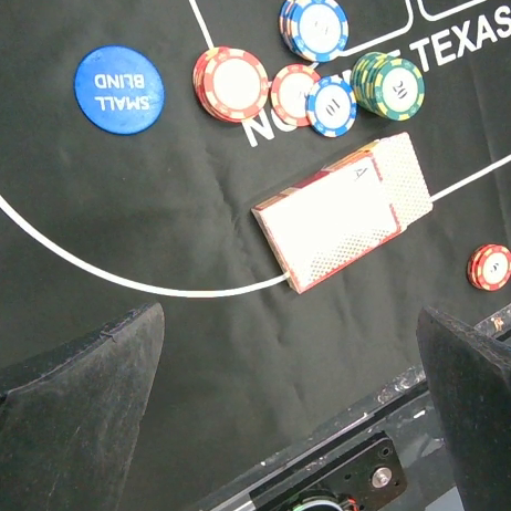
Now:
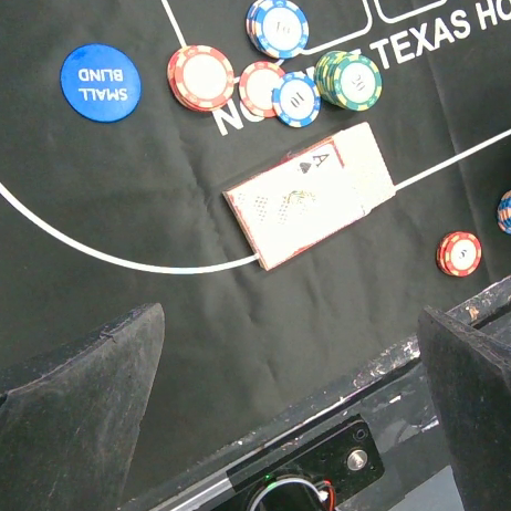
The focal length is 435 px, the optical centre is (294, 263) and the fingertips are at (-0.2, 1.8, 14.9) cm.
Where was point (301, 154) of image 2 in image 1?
[338, 168]
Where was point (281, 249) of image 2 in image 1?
[314, 270]
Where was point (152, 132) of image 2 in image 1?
[175, 144]
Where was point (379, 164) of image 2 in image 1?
[418, 177]
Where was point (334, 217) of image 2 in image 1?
[368, 235]
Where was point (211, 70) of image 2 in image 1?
[245, 77]
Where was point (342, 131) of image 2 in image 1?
[379, 140]
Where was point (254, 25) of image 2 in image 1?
[290, 25]
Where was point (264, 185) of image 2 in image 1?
[297, 201]
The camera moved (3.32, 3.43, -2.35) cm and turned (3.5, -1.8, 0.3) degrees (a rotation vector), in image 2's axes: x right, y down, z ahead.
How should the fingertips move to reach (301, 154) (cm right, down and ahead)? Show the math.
Match in image 1: (338, 168)
Lens distortion: small
Corrected for the turn = (338, 168) rotated by (-3.5, 1.8, -0.3) degrees = (351, 195)
Disparity in x = 351 - 301 = 50 px
Pixels from centre = 351 - 294 = 57 px
Depth = (focal length · move right - pixels from centre · move ahead) / disparity = (435 · 3.32 - 57 · (-2.35)) / 50 = (1444.2 - (-133.95)) / 50 = 1578.15 / 50 = 31.6 cm
Right of the camera = (x - centre x) · depth / focal length = (301 - 294) · 31.6 / 435 = 0.5 cm
Down from the camera = (y - centre y) · depth / focal length = (154 - 263) · 31.6 / 435 = -7.9 cm
Offset = (right, down, depth) - fingertips = (0.5, -7.9, 31.6) - (-0.2, 1.8, 14.9) = (0.7, -9.7, 16.7) cm
Between the fingers? no
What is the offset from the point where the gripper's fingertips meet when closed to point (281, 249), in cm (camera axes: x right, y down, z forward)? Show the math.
Match in image 1: (314, 270)
Lens distortion: small
Corrected for the turn = (314, 270) rotated by (-3.5, 1.8, -0.3) degrees = (328, 297)
Disparity in y = 297 - 249 = 48 px
Pixels from centre = 297 - 263 = 34 px
Depth = (focal length · move down - pixels from centre · move ahead) / disparity = (435 · 3.43 - 34 · (-2.35)) / 48 = (1492.05 - (-79.9)) / 48 = 1571.95 / 48 = 32.7 cm
Right of the camera = (x - centre x) · depth / focal length = (281 - 294) · 32.7 / 435 = -1.0 cm
Down from the camera = (y - centre y) · depth / focal length = (249 - 263) · 32.7 / 435 = -1.1 cm
Offset = (right, down, depth) - fingertips = (-1.0, -1.1, 32.7) - (-0.2, 1.8, 14.9) = (-0.8, -2.9, 17.8) cm
Between the fingers? no
